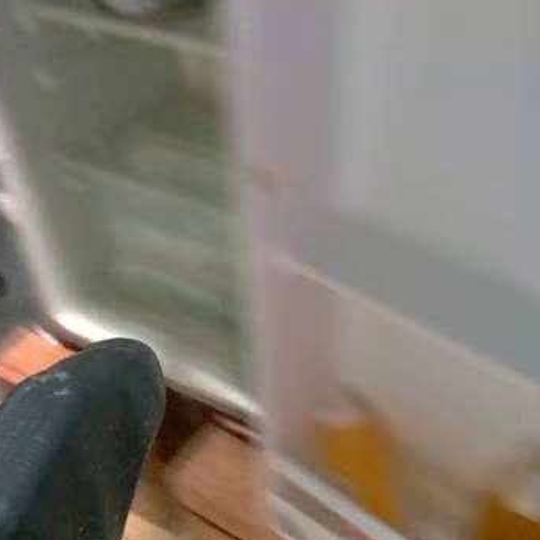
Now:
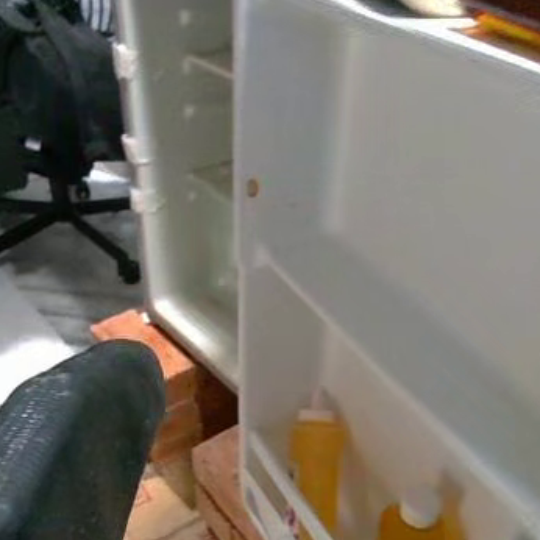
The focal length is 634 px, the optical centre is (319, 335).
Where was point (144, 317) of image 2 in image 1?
[45, 337]
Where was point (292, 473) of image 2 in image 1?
[337, 484]
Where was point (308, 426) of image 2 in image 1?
[339, 429]
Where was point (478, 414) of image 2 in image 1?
out of view
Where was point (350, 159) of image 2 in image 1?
[372, 118]
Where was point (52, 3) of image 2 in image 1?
out of view
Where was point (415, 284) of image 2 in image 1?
[496, 256]
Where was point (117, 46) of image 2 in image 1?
out of view
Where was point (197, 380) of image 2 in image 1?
hidden
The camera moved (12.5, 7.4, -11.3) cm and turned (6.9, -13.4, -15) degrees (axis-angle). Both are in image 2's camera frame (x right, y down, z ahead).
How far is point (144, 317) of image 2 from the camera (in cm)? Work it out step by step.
In image 1: (45, 337)
Lens distortion: small
Corrected for the turn = (45, 337) rotated by (-6.9, 13.4, 15) degrees = (204, 362)
Parallax in x = 204 − 144 = 60 px
Pixels from centre = 204 − 319 = -115 px
Depth = (focal length × move right − pixels from centre × move ahead) / parallax = (634 × 12.5 − (-115) × (-11.3)) / 60 = (7925 − 1299.5) / 60 = 6625.5 / 60 = 110.4 cm
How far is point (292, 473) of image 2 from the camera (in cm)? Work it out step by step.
In image 1: (337, 484)
Lens distortion: small
Corrected for the turn = (337, 484) rotated by (-6.9, 13.4, 15) degrees = (438, 592)
Parallax in x = 438 − 292 = 146 px
Pixels from centre = 438 − 319 = 119 px
Depth = (focal length × move right − pixels from centre × move ahead) / parallax = (634 × 12.5 − 119 × (-11.3)) / 146 = (7925 − (-1344.7)) / 146 = 9269.7 / 146 = 63.5 cm
